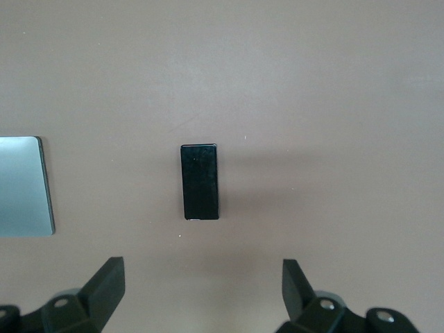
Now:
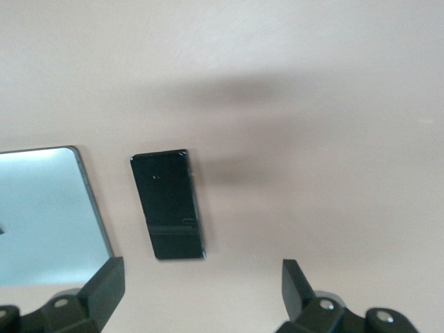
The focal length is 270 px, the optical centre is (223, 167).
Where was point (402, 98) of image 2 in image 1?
[231, 124]
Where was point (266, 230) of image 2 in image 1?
[157, 202]
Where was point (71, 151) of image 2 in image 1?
[36, 139]
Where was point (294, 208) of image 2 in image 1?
[174, 187]
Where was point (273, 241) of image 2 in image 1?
[162, 211]
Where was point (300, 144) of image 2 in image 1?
[176, 146]
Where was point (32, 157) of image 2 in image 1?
[9, 141]
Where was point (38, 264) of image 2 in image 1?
out of view
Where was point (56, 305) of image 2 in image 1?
on the gripper
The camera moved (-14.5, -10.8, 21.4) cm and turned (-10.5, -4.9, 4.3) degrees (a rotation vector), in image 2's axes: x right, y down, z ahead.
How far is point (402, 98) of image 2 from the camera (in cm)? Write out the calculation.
Match in image 1: (231, 124)
Lens distortion: small
Without the rotation = (231, 124) rotated by (10.5, 4.9, -4.3) degrees = (250, 69)
Shift in x = 250 - 402 = -152 px
Pixels from centre = 250 - 223 = 27 px
Depth = (focal length * move right - pixels from centre * move ahead) / shift = (270 * (-14.5) - 27 * 21.4) / (-152) = (-3915 - 577.8) / (-152) = -4492.8 / (-152) = 29.6 cm
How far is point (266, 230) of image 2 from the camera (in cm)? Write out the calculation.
Match in image 1: (157, 202)
Lens distortion: small
Without the rotation = (157, 202) rotated by (10.5, 4.9, -4.3) degrees = (182, 156)
Shift in x = 182 - 266 = -84 px
Pixels from centre = 182 - 223 = -41 px
Depth = (focal length * move right - pixels from centre * move ahead) / shift = (270 * (-14.5) - (-41) * 21.4) / (-84) = (-3915 - (-877.4)) / (-84) = -3037.6 / (-84) = 36.2 cm
